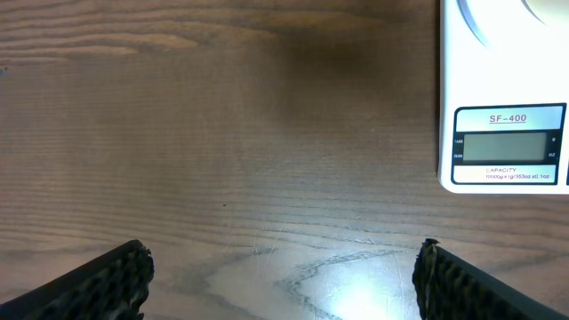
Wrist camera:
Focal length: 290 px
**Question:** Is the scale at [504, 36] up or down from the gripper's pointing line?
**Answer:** up

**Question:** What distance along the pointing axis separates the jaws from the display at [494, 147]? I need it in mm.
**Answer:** about 112 mm

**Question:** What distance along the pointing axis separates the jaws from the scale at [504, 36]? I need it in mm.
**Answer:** about 130 mm

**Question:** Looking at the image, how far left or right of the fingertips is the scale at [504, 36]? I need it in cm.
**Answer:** 14.1 cm to the right

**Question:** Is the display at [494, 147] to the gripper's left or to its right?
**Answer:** right

